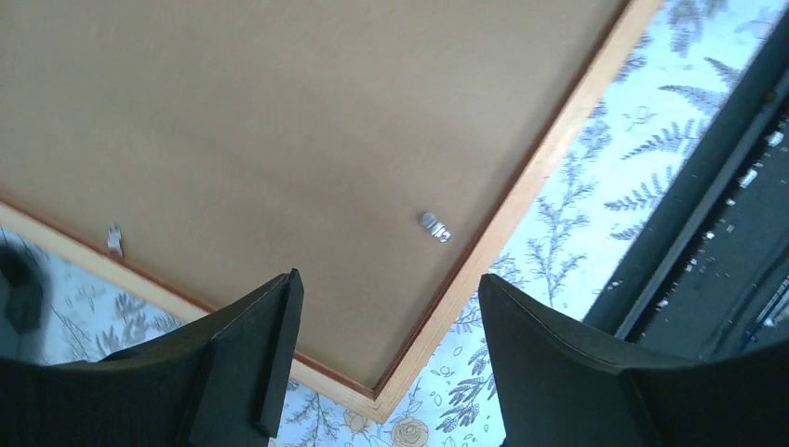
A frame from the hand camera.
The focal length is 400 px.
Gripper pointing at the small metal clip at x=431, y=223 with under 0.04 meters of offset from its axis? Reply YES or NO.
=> NO
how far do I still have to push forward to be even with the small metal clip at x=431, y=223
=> The small metal clip at x=431, y=223 lies ahead of the gripper tips, along the gripper axis, by 0.074 meters.
